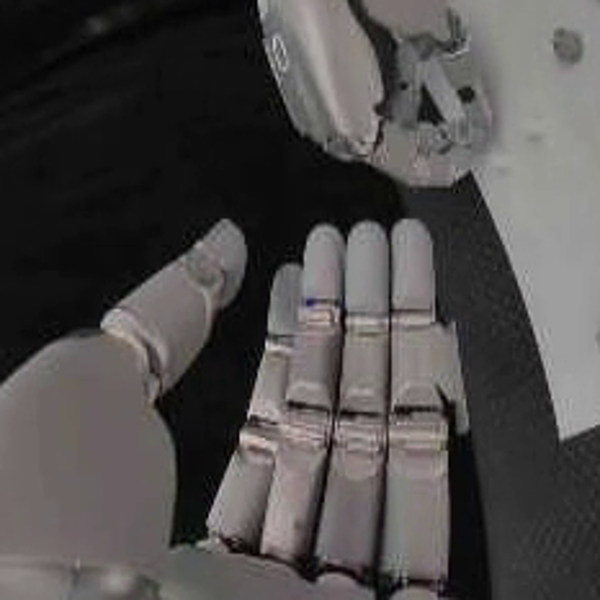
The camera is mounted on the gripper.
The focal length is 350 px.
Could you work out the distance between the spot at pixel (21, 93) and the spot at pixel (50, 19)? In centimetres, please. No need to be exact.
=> 36 centimetres.
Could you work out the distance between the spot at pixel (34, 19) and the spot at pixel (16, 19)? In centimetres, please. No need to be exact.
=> 8 centimetres.
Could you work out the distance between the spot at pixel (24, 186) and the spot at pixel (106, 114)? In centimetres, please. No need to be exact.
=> 35 centimetres.
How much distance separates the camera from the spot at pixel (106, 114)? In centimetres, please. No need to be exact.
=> 101 centimetres.
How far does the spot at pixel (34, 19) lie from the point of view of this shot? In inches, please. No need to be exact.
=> 38 inches.
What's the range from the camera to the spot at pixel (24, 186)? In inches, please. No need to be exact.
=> 37 inches.
